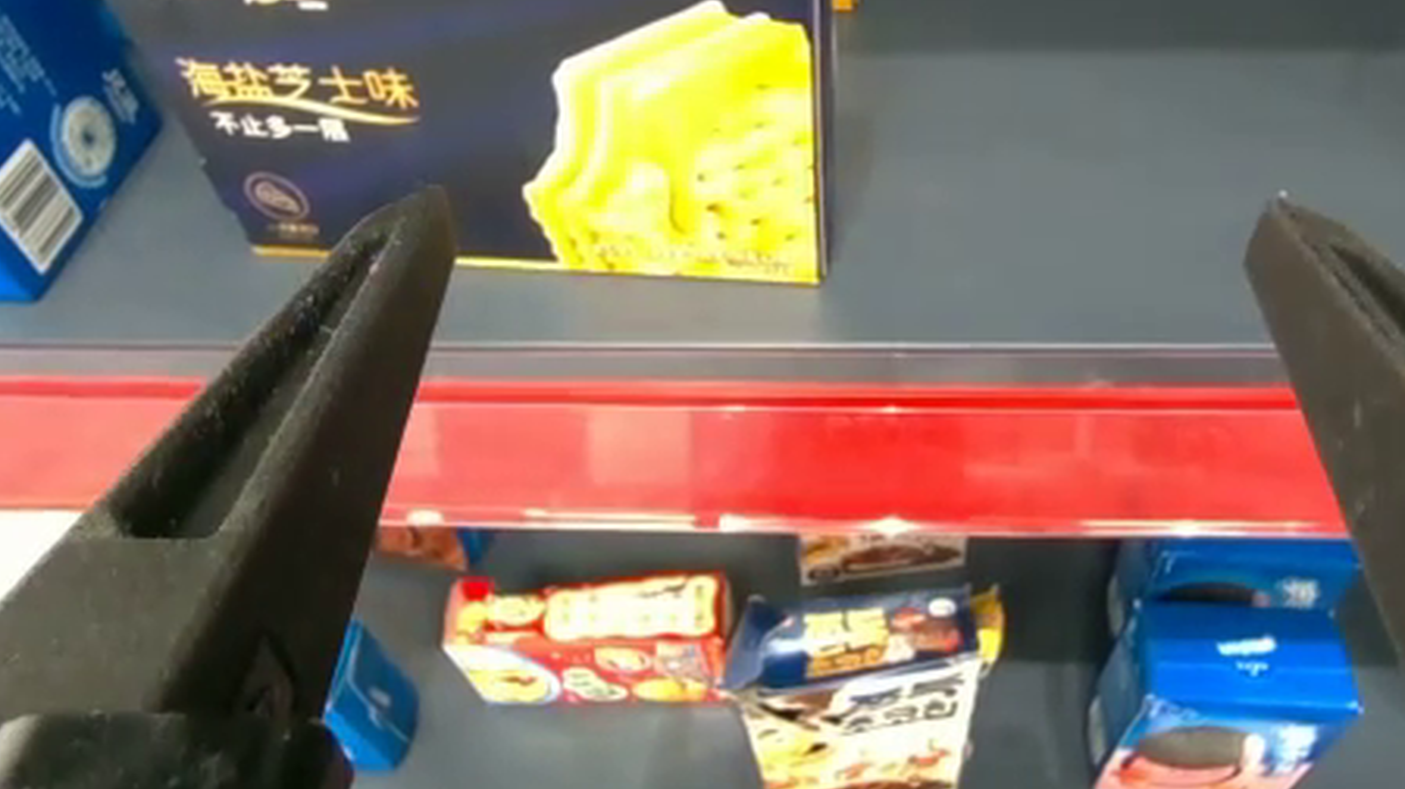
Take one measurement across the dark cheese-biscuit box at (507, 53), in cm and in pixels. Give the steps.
Real size ~ 15.8 cm
Edges: (139, 47), (831, 60)
Size in the image = sqrt((831 - 139)**2 + (60 - 47)**2) = 692 px
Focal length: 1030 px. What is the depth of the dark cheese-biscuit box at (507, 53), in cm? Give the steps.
Distance = focal length * real size / size in the image = 1030 * 15.8 / 692 = 23.5 cm
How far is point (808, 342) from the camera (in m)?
0.253
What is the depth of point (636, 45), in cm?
21.8
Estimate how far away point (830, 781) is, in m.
0.523
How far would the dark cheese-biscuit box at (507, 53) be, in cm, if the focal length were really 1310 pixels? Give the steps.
Distance = focal length * real size / size in the image = 1310 * 15.8 / 692 = 29.9 cm
